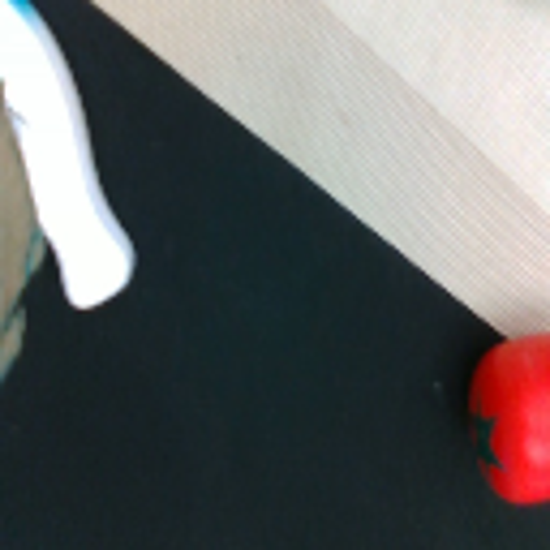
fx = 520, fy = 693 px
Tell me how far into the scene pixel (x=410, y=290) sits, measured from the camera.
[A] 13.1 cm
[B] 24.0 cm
B
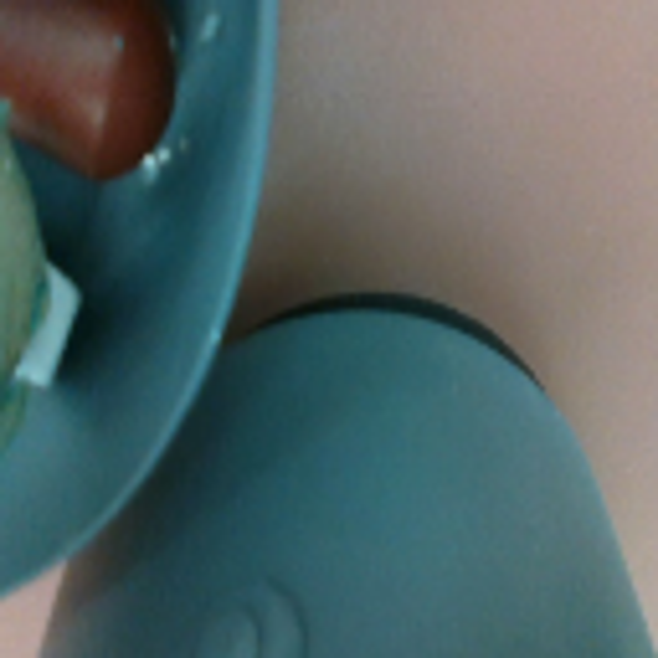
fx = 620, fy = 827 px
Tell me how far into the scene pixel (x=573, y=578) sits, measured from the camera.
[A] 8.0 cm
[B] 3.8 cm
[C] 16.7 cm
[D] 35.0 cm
A
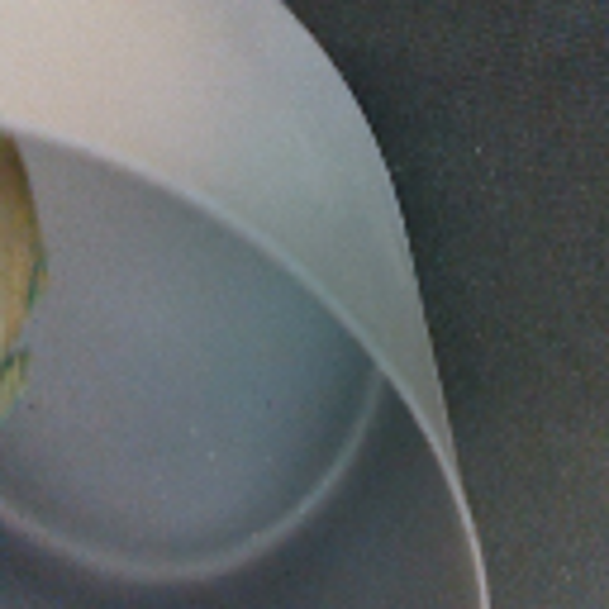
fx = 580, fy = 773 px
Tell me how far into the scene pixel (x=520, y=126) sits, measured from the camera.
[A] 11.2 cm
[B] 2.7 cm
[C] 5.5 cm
A
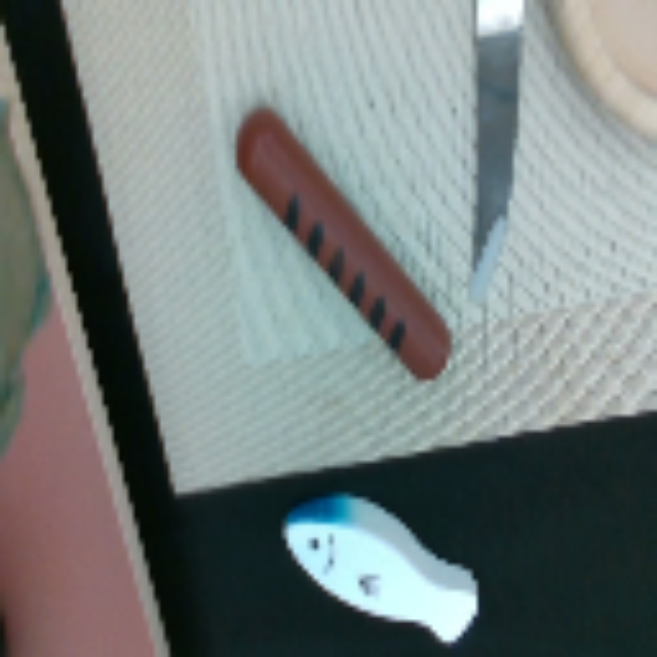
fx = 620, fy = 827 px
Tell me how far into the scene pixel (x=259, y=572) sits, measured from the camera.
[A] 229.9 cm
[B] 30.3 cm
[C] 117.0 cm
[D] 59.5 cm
B
